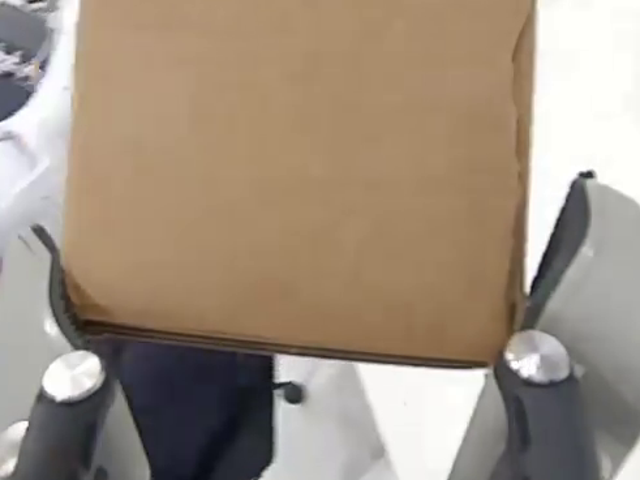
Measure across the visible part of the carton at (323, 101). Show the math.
Actual span ~ 7.7 cm
Opposite edges: (76, 84), (532, 117)
Span in pixels = sqrt((532 - 76)**2 + (117 - 84)**2) = 457 px
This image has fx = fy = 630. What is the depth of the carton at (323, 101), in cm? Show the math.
Distance = focal length * actual span / span in pixels = 630 * 7.7 / 457 = 10.6 cm
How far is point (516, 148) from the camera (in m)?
0.097
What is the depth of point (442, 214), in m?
0.097
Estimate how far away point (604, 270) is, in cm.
9.0
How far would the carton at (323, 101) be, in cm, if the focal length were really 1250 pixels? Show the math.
Distance = focal length * actual span / span in pixels = 1250 * 7.7 / 457 = 21.1 cm
